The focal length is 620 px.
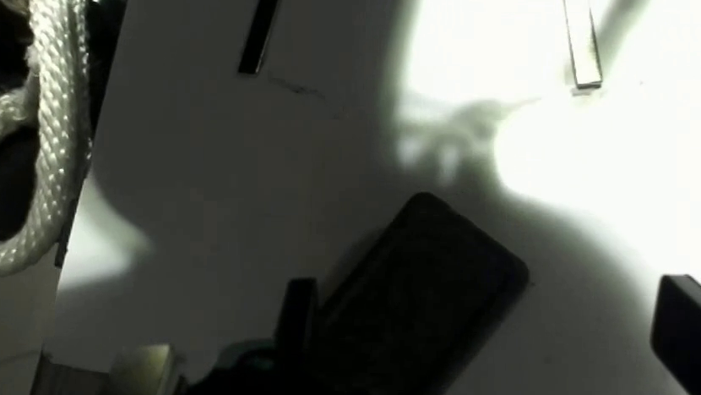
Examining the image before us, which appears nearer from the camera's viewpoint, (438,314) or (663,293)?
(663,293)

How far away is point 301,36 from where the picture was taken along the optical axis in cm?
28.5

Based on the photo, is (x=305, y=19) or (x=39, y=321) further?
(x=39, y=321)

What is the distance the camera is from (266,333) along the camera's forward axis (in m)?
0.24

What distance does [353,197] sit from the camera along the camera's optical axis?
9.96 inches

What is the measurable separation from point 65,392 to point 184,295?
1102 mm

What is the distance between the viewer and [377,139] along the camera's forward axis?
0.26m

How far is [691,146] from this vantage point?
0.746 ft

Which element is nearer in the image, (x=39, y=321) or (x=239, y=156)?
(x=239, y=156)

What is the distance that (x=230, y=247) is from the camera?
258mm

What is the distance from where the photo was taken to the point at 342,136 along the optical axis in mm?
264

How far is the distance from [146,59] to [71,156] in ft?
0.21

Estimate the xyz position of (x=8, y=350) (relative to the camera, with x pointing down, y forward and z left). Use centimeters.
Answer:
(30.1, 123.0, 66.9)

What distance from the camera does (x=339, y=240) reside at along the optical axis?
0.25 m

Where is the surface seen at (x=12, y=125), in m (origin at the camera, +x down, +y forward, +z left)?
(-0.040, 0.366, 0.192)

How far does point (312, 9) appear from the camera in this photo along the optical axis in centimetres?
28.8

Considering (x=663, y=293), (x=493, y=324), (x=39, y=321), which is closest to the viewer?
(x=663, y=293)

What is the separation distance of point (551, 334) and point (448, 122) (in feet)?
0.31

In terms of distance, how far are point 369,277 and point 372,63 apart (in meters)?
0.10

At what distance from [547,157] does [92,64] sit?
0.23 metres

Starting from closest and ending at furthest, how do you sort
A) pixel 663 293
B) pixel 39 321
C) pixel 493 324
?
pixel 663 293 < pixel 493 324 < pixel 39 321

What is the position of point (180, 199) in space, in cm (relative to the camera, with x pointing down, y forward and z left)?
(0.1, 27.2, 7.3)

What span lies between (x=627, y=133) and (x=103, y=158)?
225mm
